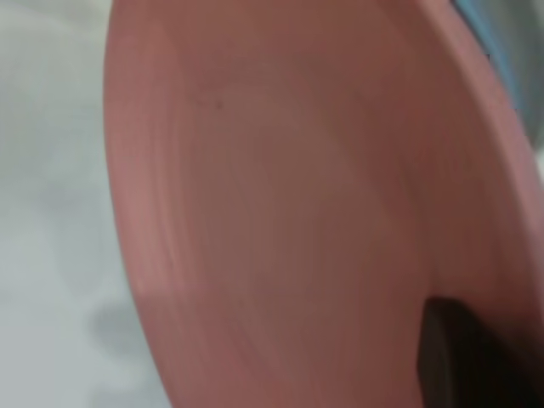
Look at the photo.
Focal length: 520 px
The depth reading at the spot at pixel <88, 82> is 36.4cm.
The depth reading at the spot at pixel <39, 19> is 36.2cm.
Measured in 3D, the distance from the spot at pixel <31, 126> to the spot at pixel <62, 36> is 7.0cm.
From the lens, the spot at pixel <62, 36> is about 36.4cm away.
